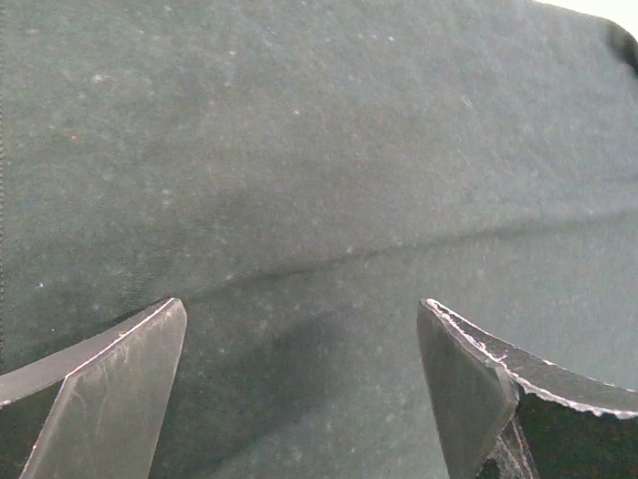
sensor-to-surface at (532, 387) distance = 7.4 cm
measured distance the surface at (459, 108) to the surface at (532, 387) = 18.2 cm
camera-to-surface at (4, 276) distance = 13.2 cm
